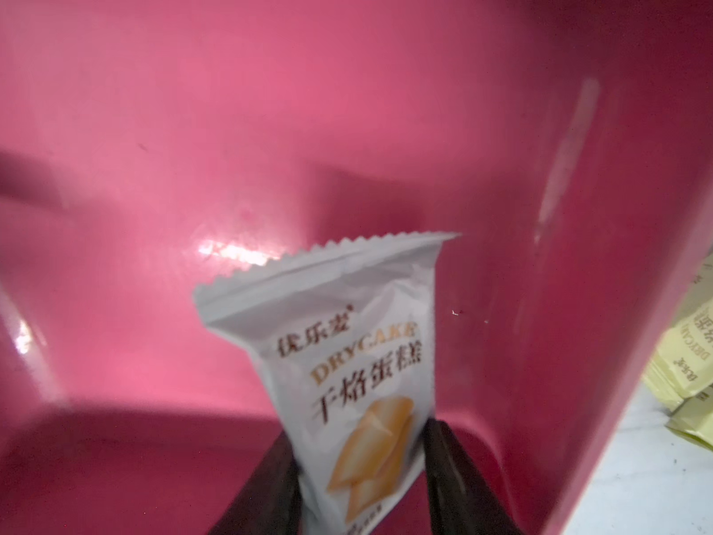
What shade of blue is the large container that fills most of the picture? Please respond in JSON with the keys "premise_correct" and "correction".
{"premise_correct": false, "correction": "The container is not blue; it is pinkish red."}
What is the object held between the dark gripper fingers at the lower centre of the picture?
A wrapped dry cake packet
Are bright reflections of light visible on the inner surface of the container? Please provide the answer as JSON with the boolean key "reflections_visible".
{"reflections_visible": true}
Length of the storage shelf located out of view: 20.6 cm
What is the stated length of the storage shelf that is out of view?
20.6 cm
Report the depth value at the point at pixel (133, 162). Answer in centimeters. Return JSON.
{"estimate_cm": 8.7}
